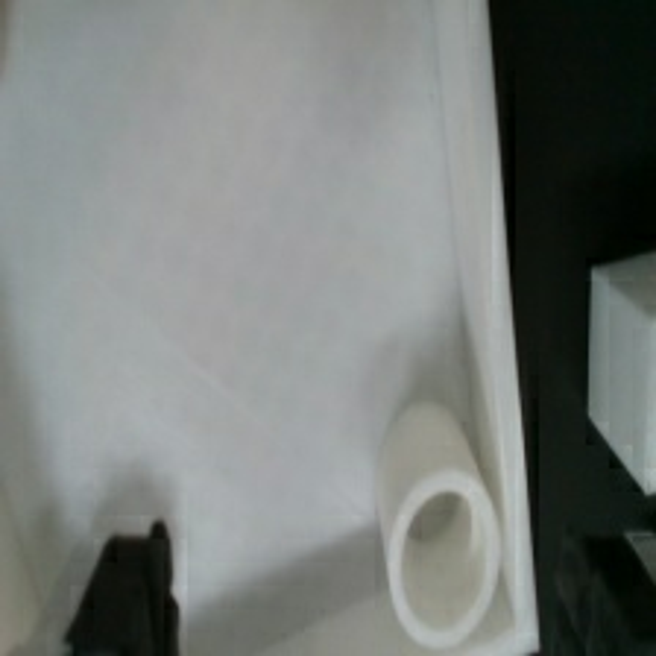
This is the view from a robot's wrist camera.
**Give me the range from the camera to the round corner socket at pixel (446, 528). Reply in plain English.**
I'd estimate 15.8 centimeters.

**How far is the round corner socket at pixel (446, 528) away from the leg at pixel (426, 458)? Reply in plain English.**
Best guess: 3.1 centimeters.

**Find the depth of the leg at pixel (426, 458). Reply in plain English.**
About 13.5 centimeters from the camera.

**Check whether the distance from the camera to the spot at (566, 511) is below 7.2 centimeters.**
no

**Check: the spot at (358, 285) nearer than 8 centimeters to camera?**
no

**Q: distance between the spot at (522, 297) and the spot at (358, 285)? Reply in plain English.**
About 5.6 centimeters apart.

